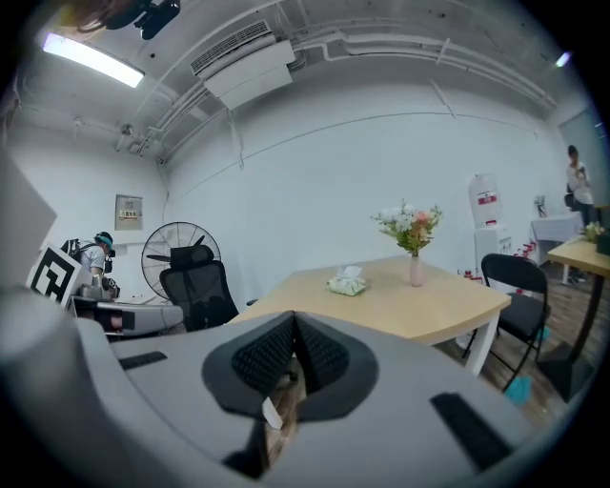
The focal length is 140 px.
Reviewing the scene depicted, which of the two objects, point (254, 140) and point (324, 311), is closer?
point (324, 311)

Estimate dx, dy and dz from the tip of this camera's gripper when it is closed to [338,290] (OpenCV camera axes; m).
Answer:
(0.183, 0.162, 0.519)

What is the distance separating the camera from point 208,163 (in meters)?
1.669

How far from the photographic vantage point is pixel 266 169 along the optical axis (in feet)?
4.680

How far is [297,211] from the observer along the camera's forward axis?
1356 mm

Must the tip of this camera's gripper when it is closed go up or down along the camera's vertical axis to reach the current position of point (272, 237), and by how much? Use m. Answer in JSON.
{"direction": "up", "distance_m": 0.107}

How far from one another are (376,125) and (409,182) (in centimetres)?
66.5

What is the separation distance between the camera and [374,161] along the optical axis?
3.719 feet

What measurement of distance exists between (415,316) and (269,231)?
52.94 inches

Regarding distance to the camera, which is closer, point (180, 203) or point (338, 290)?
point (338, 290)

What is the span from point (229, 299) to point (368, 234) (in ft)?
4.243

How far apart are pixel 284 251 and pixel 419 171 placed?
1514mm

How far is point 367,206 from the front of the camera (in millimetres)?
1176

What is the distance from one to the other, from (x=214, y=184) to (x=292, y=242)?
1310 mm

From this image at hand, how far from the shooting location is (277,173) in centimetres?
139.5

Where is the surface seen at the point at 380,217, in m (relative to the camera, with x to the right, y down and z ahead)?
(0.310, -0.098, 0.507)

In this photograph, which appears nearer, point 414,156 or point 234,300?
point 414,156

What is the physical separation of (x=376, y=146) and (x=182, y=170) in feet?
9.177

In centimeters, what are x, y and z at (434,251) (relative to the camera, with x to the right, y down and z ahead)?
(119.8, 7.2, 101.2)

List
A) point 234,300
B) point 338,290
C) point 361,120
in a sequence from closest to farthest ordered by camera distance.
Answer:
point 338,290 < point 361,120 < point 234,300

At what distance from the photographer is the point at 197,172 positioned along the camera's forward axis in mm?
1736

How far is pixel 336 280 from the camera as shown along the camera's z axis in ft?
2.136

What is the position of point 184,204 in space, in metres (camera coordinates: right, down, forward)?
(-1.807, -0.605, 1.851)

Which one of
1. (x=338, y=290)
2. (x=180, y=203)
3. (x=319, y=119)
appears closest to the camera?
(x=338, y=290)

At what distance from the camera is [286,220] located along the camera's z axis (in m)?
1.391

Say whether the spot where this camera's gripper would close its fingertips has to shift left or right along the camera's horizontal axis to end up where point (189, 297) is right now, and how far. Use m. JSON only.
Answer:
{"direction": "left", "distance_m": 0.757}

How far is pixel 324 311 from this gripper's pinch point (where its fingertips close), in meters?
0.461
